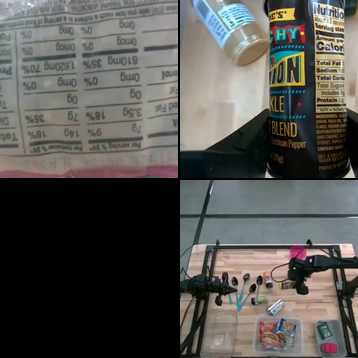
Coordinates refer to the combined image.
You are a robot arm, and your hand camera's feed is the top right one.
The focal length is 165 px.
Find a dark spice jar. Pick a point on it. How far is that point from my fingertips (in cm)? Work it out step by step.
Where the fingertips would meet: at (308, 118), depth ≈ 10.9 cm
Dark spice jar: at (306, 75), depth ≈ 7.7 cm
Ahead = object depth − fingertip depth = 7.7 − 10.9 = -3.2 cm
Right of the fingertips ≈ -0.4 cm
Down from the fingertips ≈ -2.5 cm
Total distance = √(ahead² + right² + down²) = √((-3.2)² + (-0.4)² + (-2.5)²) = 4.1 cm
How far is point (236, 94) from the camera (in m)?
0.251
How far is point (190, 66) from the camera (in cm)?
26.1
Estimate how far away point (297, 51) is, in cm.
7.8
